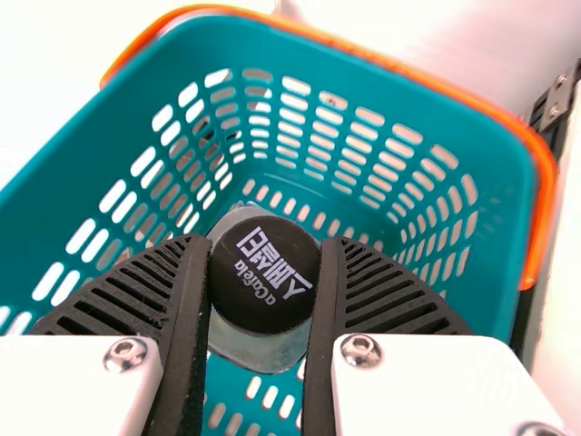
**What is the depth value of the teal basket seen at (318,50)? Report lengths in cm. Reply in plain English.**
Roughly 26.6 cm from the viewpoint.

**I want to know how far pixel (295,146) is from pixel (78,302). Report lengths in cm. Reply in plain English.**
approx 30.3 cm

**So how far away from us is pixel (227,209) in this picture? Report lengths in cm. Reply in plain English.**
That's 40.2 cm.

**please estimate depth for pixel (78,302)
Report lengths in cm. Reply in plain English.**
Maybe 8.4 cm.

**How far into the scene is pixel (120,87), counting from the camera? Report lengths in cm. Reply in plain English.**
Depth: 21.6 cm.

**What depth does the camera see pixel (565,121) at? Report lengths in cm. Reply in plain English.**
Roughly 31.8 cm from the viewpoint.

